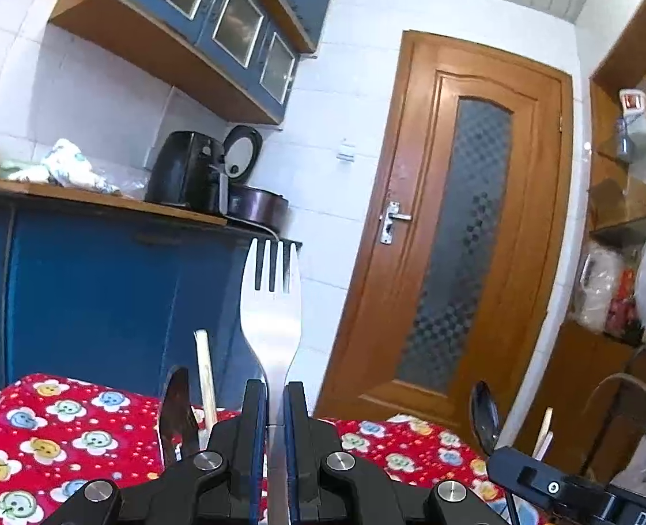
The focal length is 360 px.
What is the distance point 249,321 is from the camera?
134 mm

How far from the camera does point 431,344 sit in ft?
4.67

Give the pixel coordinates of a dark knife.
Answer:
[176, 417]

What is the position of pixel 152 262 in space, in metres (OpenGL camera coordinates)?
(-0.383, 0.006, -0.740)

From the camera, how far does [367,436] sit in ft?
1.32

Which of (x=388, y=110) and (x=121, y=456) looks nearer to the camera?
(x=121, y=456)

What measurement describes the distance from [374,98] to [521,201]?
78.7cm

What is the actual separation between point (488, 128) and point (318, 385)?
4.541 ft

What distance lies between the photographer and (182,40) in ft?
2.83

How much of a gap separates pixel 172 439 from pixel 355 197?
148.6 cm

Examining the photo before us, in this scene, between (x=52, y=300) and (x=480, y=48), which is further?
(x=480, y=48)

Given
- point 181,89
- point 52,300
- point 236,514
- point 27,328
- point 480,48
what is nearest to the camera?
point 236,514

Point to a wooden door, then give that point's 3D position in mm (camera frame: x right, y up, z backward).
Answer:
(452, 227), at (540, 153, -1410)

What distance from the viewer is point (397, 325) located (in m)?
1.45

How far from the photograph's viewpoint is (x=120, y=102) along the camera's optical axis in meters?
1.03

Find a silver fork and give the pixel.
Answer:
(271, 302)

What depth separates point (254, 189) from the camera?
1.38 meters

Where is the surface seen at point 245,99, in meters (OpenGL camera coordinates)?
(-0.295, 0.673, -1.330)

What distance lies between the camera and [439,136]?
142.1cm

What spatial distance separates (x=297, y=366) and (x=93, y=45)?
1.55 m
